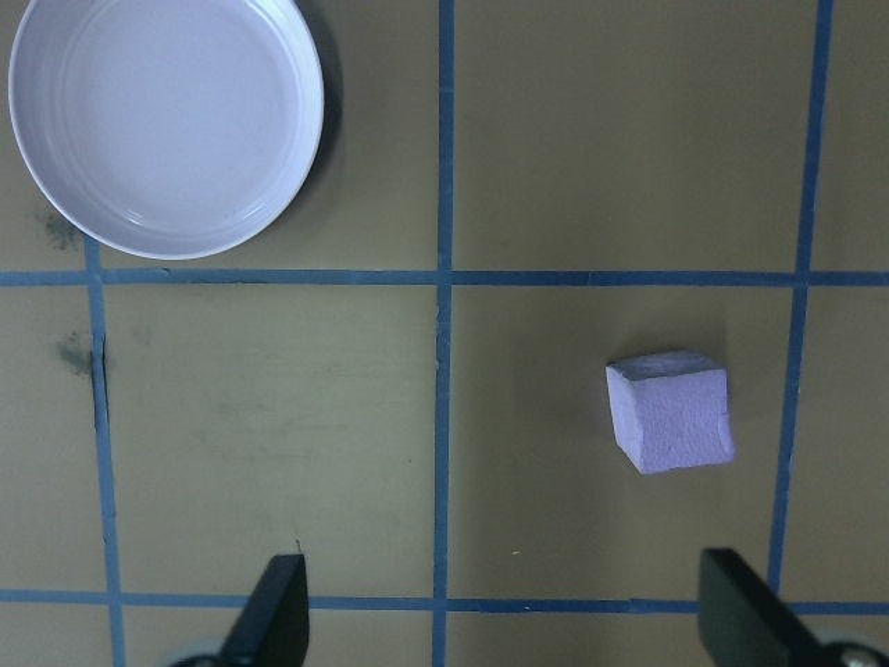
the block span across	2.9 in.
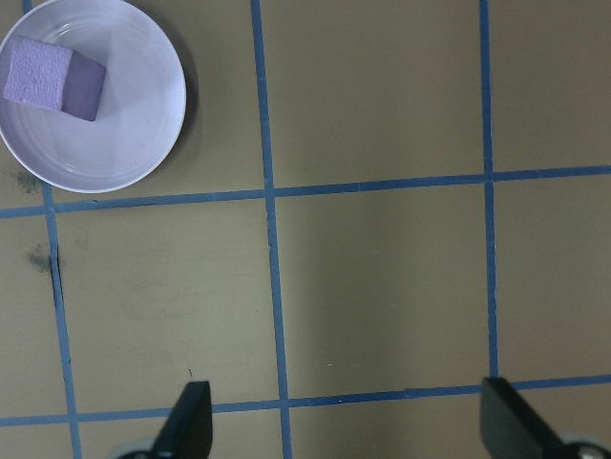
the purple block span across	2.3 in.
